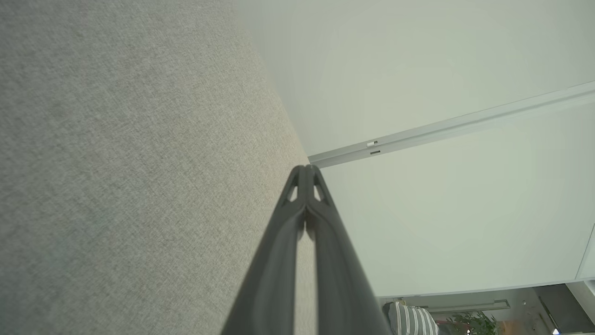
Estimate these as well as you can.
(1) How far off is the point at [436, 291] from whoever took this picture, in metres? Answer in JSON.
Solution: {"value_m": 1.034}
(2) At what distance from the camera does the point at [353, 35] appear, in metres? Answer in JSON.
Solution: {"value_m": 0.555}
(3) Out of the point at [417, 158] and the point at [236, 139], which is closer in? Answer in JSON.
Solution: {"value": "point at [236, 139]"}
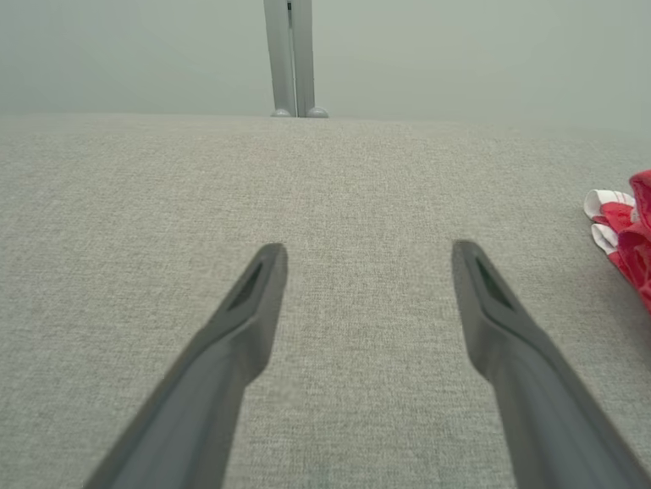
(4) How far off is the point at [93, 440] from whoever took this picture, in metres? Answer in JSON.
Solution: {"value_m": 0.172}
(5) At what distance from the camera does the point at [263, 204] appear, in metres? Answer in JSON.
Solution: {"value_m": 0.283}
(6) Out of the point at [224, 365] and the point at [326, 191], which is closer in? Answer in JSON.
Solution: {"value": "point at [224, 365]"}
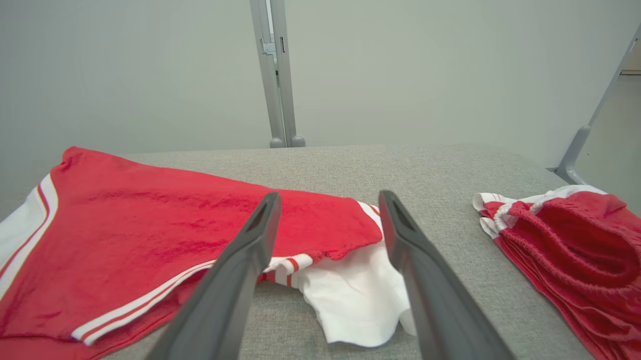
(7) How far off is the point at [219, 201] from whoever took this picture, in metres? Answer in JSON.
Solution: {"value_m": 0.227}
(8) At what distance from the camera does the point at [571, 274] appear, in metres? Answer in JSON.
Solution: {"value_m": 0.173}
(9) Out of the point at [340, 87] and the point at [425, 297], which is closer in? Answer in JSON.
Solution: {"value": "point at [425, 297]"}
